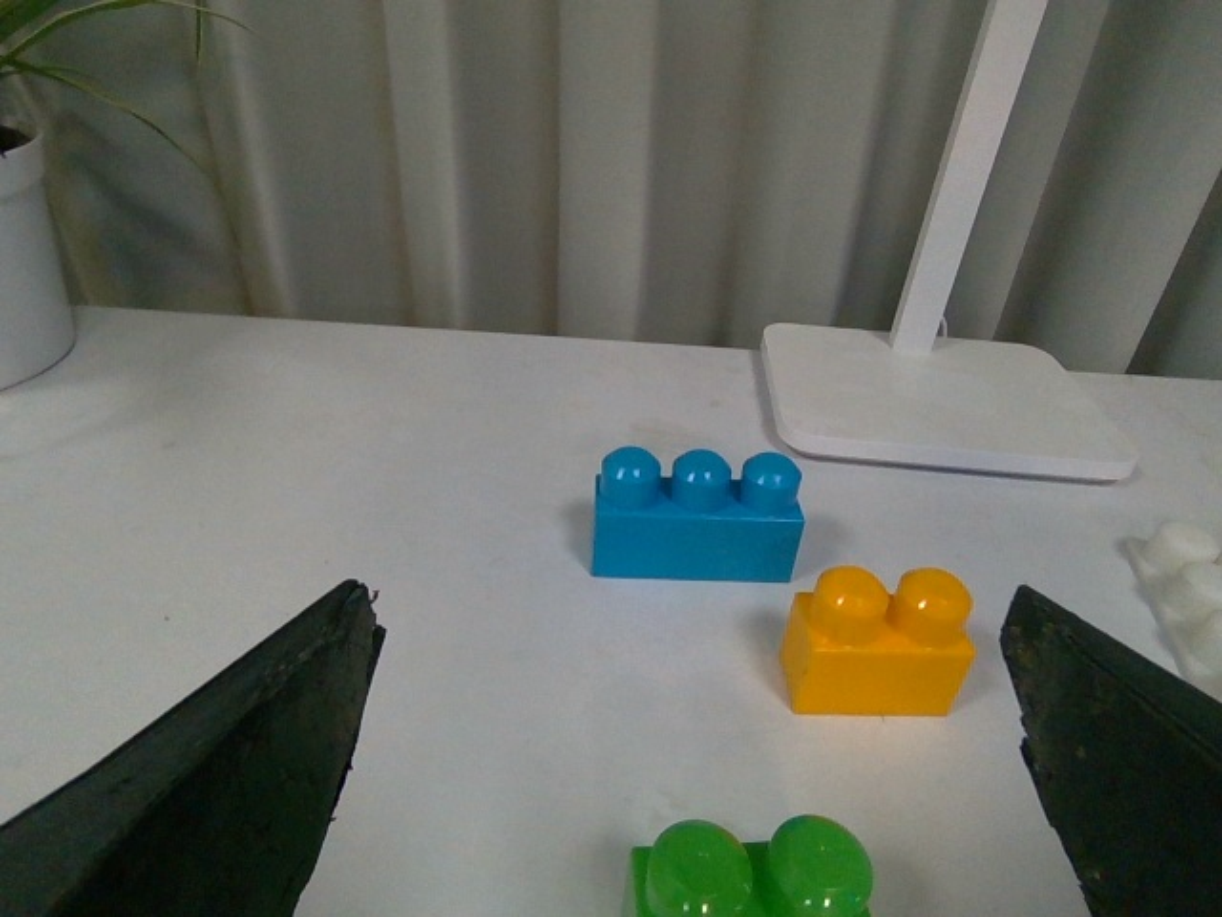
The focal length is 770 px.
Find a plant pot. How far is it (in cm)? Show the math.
Position in the image: (31, 249)
Edge pixels: (38, 132), (38, 375)
Apparent span = 375 - 132 = 243 px
Real span ≈ 14.9 cm
Distance from the camera = focal length · real span / apparent span = 770 · 14.9 / 243 = 47.2 cm
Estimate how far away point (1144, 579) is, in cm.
38.3
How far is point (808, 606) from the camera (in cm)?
29.6
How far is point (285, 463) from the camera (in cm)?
43.0
